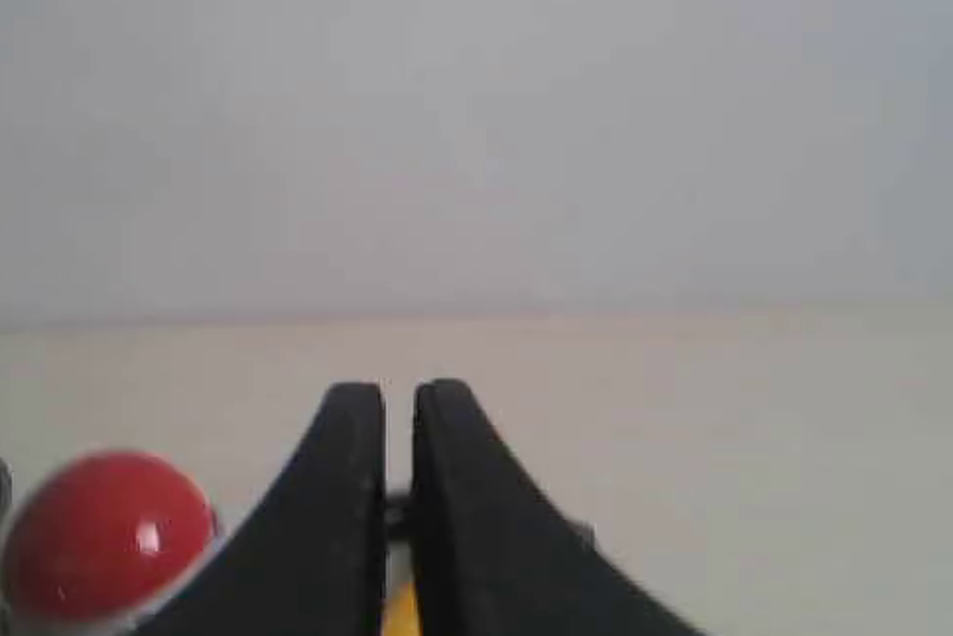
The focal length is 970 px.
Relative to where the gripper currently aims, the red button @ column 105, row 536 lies 117 millimeters to the left and 206 millimeters down.
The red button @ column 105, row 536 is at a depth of 406 millimeters.
